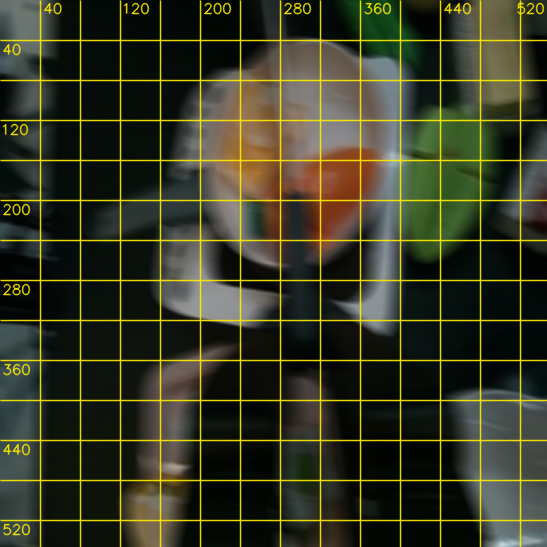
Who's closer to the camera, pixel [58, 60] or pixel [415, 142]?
pixel [415, 142]
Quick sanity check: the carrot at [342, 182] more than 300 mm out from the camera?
no
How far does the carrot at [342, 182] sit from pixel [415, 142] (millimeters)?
59
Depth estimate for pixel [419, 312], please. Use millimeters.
228
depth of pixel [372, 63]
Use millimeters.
235
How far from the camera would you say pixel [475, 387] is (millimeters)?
209
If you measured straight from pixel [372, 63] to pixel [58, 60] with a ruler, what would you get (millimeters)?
392
